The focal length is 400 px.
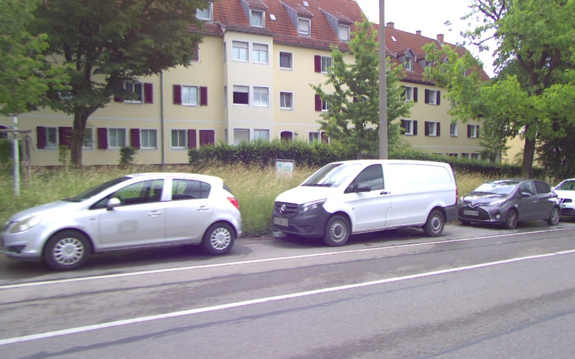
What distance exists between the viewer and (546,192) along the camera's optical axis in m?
13.5

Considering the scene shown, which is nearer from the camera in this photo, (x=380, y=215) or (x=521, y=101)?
(x=380, y=215)

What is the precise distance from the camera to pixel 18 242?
5790mm

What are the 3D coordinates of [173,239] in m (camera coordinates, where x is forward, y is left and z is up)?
(7.01, 2.01, -1.01)

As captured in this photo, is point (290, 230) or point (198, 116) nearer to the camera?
point (290, 230)

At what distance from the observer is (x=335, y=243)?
8.59 meters

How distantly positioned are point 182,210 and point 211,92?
2175cm

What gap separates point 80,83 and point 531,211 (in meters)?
18.2

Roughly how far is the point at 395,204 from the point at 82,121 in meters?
16.8

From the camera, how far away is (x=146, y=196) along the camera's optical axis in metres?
8.02

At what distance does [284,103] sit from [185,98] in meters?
8.59

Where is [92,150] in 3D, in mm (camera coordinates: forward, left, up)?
(24306, 12003, 1748)

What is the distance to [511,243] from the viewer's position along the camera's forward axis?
29.4ft

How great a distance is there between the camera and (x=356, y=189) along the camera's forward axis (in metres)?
8.93

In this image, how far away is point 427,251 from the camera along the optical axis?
25.8 ft

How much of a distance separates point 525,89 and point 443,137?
1479 cm

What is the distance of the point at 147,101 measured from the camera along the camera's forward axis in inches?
1007

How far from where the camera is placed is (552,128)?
26664 mm

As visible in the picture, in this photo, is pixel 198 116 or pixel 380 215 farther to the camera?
pixel 198 116

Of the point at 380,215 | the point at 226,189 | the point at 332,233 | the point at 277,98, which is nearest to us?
the point at 226,189

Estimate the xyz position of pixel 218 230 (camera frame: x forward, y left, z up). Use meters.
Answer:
(7.38, 1.28, -0.91)

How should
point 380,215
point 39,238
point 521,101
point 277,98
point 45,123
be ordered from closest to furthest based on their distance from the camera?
1. point 39,238
2. point 380,215
3. point 521,101
4. point 45,123
5. point 277,98

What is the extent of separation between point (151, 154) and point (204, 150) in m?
7.63
